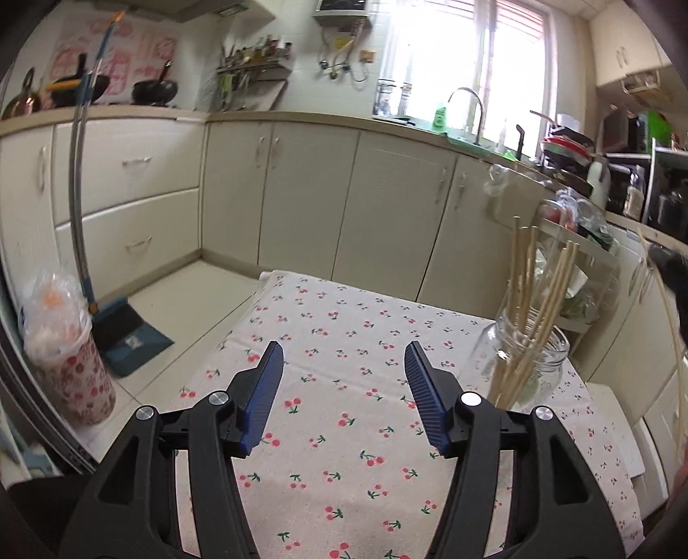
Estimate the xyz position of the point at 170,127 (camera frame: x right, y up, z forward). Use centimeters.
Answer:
(-71.6, 63.4, 79.3)

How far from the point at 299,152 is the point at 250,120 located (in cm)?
29.4

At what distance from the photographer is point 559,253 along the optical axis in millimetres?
642

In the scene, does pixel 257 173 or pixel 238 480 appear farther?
pixel 257 173

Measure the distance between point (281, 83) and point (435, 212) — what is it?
1.274 m

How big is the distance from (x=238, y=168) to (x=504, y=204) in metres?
1.083

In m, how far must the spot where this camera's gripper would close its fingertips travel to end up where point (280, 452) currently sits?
0.106

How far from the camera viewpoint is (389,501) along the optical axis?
13.5 cm

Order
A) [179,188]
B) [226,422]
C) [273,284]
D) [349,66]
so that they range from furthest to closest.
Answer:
[349,66] > [179,188] > [273,284] > [226,422]

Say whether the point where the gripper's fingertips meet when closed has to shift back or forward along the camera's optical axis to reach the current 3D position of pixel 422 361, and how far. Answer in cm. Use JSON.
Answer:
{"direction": "back", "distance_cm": 3.1}

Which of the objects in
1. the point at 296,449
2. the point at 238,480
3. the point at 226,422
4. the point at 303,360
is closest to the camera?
the point at 226,422

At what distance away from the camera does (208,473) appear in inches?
1.73

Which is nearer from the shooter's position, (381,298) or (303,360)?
(303,360)

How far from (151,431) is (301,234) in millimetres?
1090

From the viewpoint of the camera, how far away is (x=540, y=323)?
16.8 cm

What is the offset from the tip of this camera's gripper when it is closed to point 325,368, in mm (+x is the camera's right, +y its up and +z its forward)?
(-17, -53, 124)

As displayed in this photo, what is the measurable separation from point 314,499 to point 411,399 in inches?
5.48

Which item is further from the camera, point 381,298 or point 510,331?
point 381,298

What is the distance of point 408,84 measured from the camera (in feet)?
4.082

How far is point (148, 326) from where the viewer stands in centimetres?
74.6

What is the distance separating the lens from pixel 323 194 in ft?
3.335

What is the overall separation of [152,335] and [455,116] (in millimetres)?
1821

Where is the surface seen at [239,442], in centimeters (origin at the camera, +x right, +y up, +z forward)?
(-2.9, -4.6, 6.0)

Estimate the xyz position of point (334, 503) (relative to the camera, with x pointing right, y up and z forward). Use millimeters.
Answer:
(-5, -149, 130)

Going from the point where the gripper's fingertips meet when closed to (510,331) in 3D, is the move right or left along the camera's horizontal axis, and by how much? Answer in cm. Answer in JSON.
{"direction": "right", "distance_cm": 11.8}

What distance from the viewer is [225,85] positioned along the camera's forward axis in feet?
4.024

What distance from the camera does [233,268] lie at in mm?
1279
